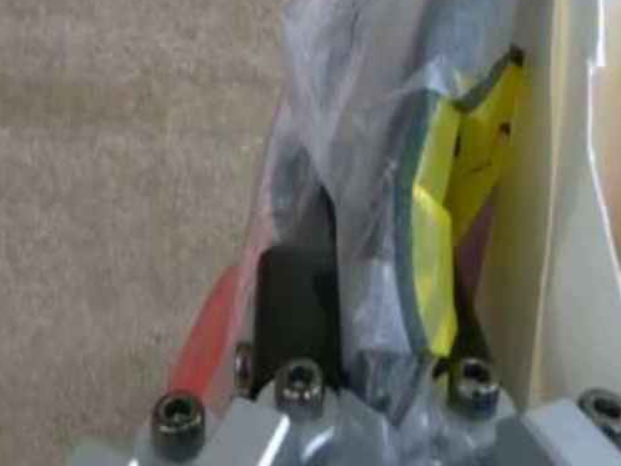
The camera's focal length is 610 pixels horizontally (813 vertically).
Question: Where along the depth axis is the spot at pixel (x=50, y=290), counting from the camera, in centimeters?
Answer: 43.8 cm

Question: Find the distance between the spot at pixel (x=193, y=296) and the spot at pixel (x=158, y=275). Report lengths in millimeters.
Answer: 30 mm

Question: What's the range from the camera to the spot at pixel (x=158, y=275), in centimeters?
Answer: 47.2 cm

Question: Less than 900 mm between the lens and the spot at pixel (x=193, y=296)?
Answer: Yes

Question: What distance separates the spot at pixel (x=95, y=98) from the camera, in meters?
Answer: 0.519 m

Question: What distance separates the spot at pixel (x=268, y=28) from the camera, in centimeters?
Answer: 62.5 cm

